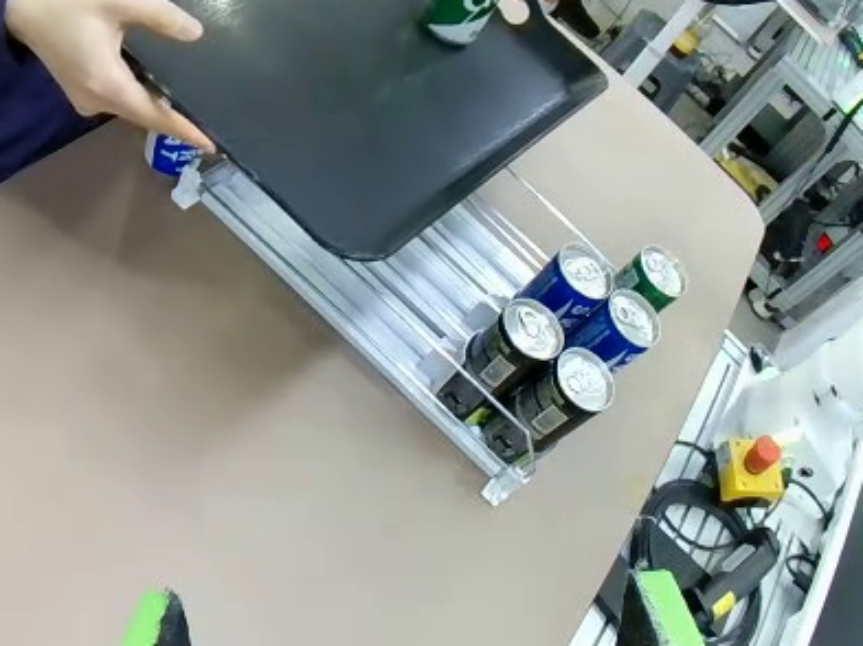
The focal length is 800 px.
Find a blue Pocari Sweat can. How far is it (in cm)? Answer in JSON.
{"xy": [574, 286], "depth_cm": 58.8}
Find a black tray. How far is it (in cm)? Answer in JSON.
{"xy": [370, 124], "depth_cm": 55.5}
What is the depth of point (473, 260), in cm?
74.8
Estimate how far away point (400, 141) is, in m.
0.562
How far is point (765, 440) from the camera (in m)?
0.876
